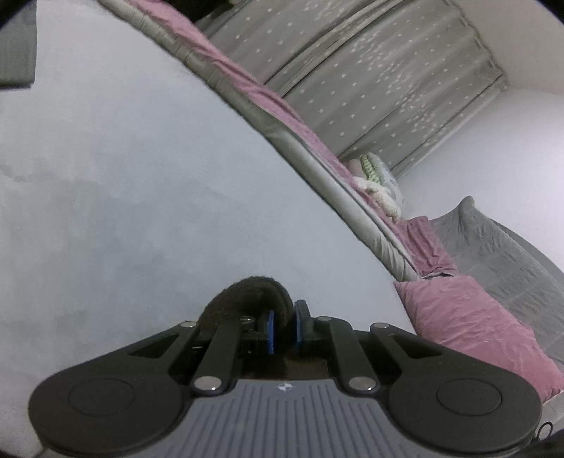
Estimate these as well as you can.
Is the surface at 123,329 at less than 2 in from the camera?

No

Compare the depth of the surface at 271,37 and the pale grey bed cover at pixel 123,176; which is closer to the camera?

pale grey bed cover at pixel 123,176

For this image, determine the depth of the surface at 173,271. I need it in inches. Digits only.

7.2

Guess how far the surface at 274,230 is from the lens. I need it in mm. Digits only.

374

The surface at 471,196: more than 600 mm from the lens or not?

Yes

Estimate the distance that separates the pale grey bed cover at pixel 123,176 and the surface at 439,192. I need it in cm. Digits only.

205.3

